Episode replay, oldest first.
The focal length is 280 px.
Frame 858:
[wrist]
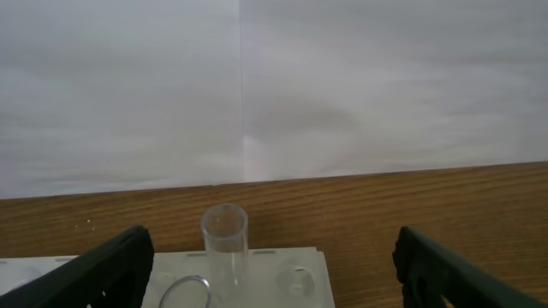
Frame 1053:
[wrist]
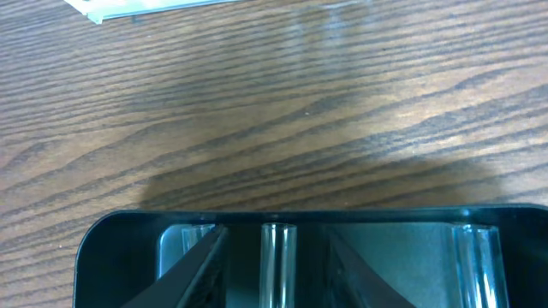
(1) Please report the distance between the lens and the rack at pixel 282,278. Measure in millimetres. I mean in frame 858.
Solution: approximately 135 mm
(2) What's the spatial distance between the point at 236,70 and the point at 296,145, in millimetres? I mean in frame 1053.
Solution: approximately 58 mm
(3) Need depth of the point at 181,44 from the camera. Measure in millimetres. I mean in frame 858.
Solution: approximately 218 mm
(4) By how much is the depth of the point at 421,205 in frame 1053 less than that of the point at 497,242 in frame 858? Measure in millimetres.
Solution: 126 mm
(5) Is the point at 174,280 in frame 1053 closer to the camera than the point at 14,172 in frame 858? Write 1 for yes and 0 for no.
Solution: 1
